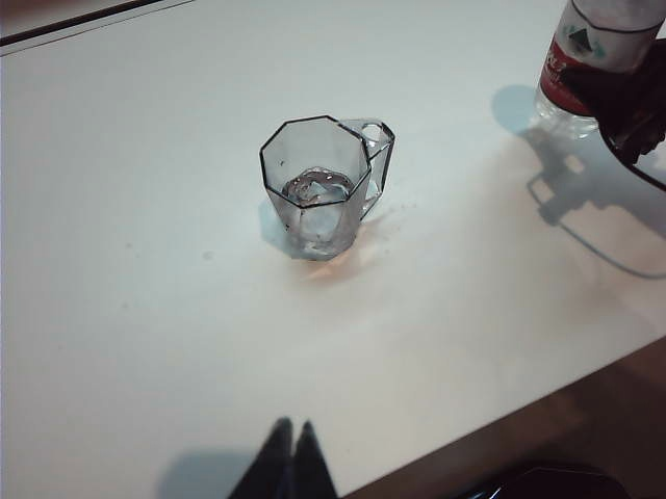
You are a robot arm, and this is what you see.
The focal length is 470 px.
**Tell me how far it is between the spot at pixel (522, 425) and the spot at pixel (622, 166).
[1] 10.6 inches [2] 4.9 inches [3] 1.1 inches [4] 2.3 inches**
1

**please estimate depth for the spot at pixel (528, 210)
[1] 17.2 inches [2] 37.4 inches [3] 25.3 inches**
1

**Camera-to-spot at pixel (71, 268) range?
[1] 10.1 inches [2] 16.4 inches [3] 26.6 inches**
2

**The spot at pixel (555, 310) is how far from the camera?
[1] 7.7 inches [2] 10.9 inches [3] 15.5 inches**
3

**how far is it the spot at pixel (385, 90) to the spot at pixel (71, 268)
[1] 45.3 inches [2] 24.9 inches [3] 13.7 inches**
3

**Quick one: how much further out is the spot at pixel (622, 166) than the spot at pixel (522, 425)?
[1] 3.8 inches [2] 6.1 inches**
1

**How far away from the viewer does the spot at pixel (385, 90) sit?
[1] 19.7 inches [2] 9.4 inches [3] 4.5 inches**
1

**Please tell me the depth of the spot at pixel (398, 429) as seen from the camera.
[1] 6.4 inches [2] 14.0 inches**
2

